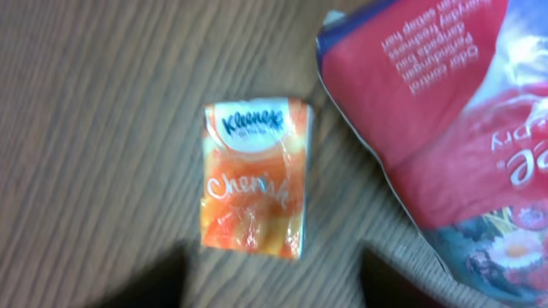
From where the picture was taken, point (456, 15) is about 93 mm away.
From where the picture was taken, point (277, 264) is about 161 mm away.
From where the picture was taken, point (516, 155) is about 93 mm away.
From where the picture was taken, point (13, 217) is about 178 mm away.
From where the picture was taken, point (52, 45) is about 163 mm away.
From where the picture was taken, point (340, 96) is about 113 mm away.
